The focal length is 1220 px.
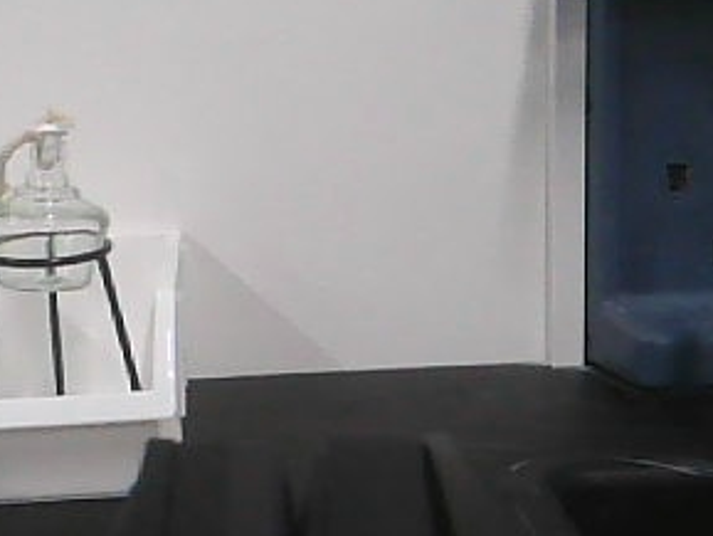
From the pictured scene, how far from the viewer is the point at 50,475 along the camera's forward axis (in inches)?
26.60

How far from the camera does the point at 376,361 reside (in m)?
0.91

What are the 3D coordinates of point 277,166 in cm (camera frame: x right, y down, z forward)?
(-5.6, -7.2, 86.8)

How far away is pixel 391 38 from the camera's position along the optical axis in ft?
2.81

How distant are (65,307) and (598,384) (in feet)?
1.20

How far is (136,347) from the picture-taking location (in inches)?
30.09

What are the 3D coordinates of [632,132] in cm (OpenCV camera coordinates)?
(19.1, -9.4, 85.7)

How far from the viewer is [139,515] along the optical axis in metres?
0.10

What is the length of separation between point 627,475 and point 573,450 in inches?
1.68

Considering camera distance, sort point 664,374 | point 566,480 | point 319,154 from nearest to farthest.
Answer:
1. point 566,480
2. point 664,374
3. point 319,154

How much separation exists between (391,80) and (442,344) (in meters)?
0.20

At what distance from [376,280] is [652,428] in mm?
224

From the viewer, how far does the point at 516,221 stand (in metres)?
0.90

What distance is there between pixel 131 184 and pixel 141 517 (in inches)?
30.42

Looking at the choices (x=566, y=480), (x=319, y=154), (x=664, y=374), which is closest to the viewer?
(x=566, y=480)

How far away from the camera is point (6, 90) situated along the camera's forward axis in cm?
83.4

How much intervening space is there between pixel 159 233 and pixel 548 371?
0.976 ft

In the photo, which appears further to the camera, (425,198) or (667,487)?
(425,198)

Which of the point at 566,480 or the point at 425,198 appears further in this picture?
the point at 425,198

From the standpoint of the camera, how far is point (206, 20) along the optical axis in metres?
0.84

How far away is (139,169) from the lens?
0.86m

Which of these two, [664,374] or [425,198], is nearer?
[664,374]

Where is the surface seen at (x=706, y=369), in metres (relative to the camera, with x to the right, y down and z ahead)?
(0.225, 0.065, 0.807)
